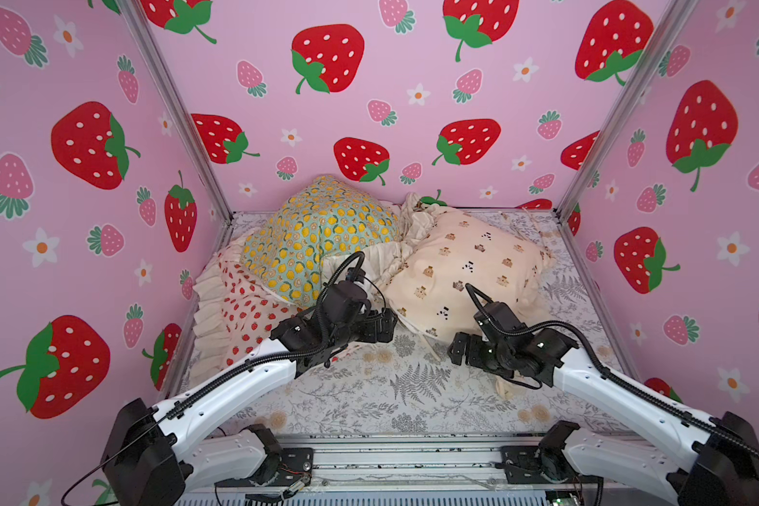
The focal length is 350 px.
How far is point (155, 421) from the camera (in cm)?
41.8
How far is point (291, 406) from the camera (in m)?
0.838
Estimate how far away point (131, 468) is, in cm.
42.8
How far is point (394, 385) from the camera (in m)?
0.871
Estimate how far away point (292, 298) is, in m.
0.813
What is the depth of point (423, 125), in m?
1.030
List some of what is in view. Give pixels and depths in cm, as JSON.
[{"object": "aluminium base rail frame", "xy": [342, 474], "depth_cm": 74.8}]
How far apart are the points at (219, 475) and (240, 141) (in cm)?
86.1
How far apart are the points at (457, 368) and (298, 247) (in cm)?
50.5
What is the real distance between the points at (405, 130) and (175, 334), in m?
0.871
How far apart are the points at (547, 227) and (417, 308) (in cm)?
62.1
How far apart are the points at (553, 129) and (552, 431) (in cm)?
80.6
